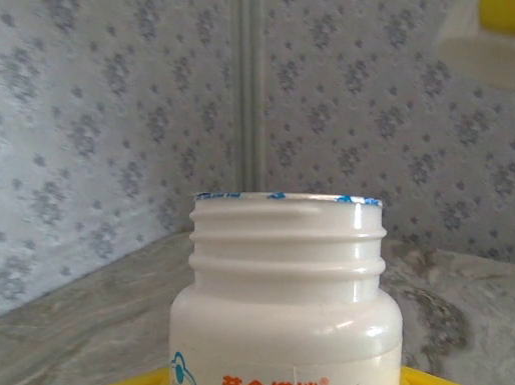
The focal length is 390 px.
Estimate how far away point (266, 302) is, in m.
0.060
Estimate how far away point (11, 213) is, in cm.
39.3
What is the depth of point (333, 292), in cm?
6.0
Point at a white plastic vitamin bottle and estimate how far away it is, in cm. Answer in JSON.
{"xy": [286, 329], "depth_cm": 5.7}
